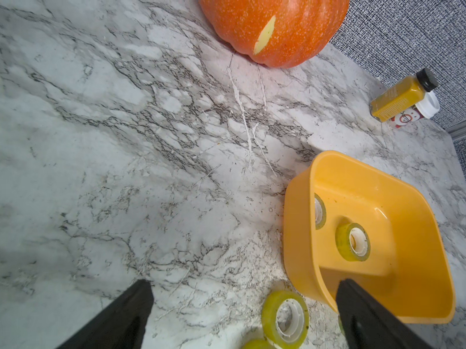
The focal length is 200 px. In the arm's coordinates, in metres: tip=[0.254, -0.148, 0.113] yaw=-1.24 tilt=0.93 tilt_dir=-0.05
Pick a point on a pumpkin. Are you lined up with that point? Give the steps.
Pumpkin: pixel (280, 32)
Going straight down, the gripper lands at: (190, 274)
Error right in the image ≈ 0.066 m
Error up in the image ≈ 0.249 m
Image right, in the arm's axes = (cos(yaw), sin(yaw)) = (cos(-1.24), sin(-1.24)) = (0.325, -0.946)
Image up, in the arm's axes = (-sin(yaw), cos(yaw)) = (0.946, 0.325)
Move = error right × image right + error up × image up = 0.066 × (0.325, -0.946) + 0.249 × (0.946, 0.325) = (0.257, 0.018) m
New position = tip + move = (0.254, -0.148) + (0.257, 0.018) = (0.511, -0.130) m
Distance to move = √(0.257² + 0.018²) = 0.258 m
Lined up (within 0.02 m)? 0.258 ≥ 0.02, so no
